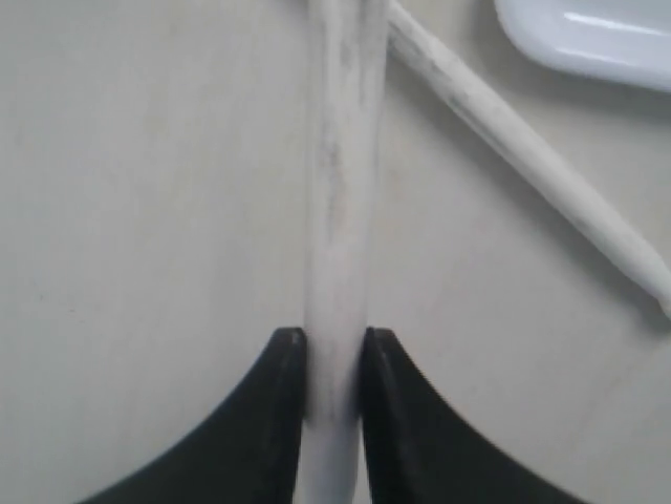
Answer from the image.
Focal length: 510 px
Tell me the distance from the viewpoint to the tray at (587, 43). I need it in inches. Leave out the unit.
6.7
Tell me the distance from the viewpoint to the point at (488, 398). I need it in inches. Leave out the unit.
9.7
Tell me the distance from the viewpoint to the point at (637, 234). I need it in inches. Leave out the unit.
7.8
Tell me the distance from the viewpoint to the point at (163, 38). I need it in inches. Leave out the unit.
7.8
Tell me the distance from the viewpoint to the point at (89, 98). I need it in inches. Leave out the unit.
8.4
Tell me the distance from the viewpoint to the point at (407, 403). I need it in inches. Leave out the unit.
3.3
